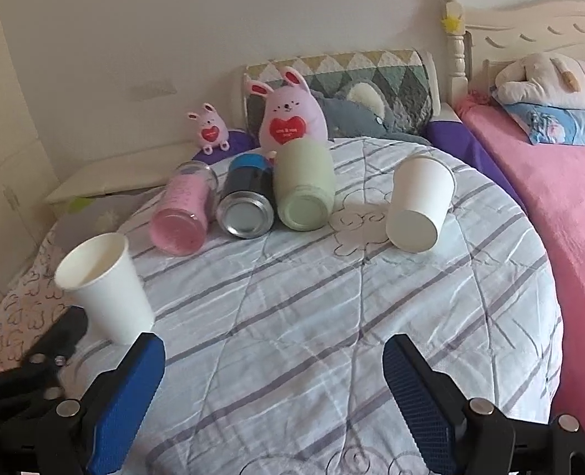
Q: When you look at this picture and think about how far things are from the camera, which would you say is nearer, point (112, 352) or point (479, 11)?
A: point (112, 352)
Q: Which is closer: point (218, 230), point (171, 79)?
A: point (218, 230)
Q: how far away is point (280, 424) from the camera in this shot
Measure in inches. Round it. Leave out the unit.
A: 8
Q: Where along the depth axis is point (69, 142), counting from the camera, in inches? Round it. Leave out the unit.
A: 65
